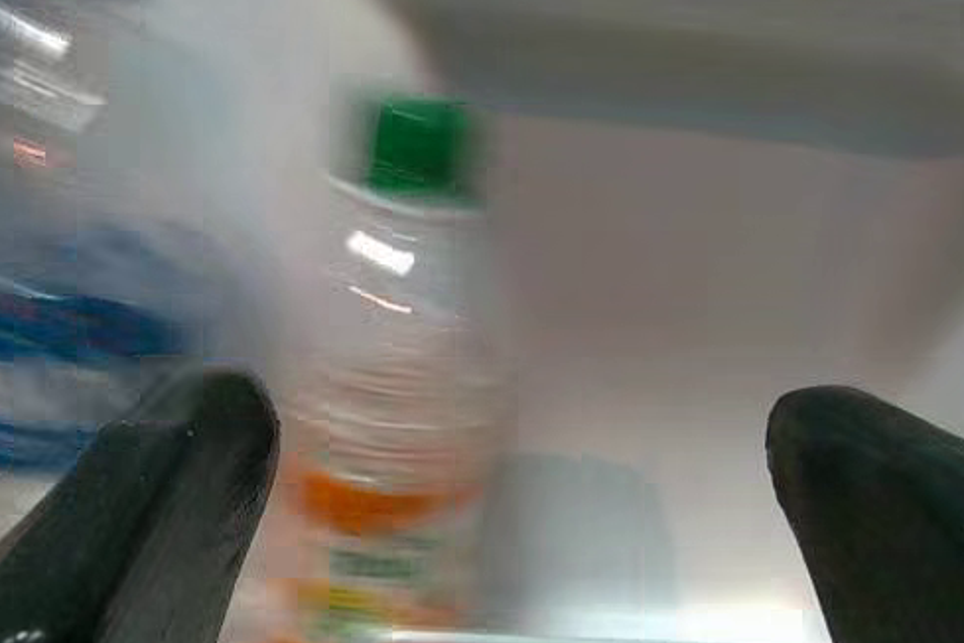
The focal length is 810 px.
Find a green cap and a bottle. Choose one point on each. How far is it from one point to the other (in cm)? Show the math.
Green cap: pixel (418, 133), depth ≈ 18.5 cm
Bottle: pixel (397, 415), depth ≈ 20.3 cm
Offset across the image ≈ 6.7 cm
Depth offset = 20.3 − 18.5 = 1.8 cm
Straight-line distance = √(offset across the image² + depth offset²) = √(6.7² + 1.8²) = 6.9 cm
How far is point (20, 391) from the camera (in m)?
0.184
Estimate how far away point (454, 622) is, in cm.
25.1
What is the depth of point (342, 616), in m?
0.232
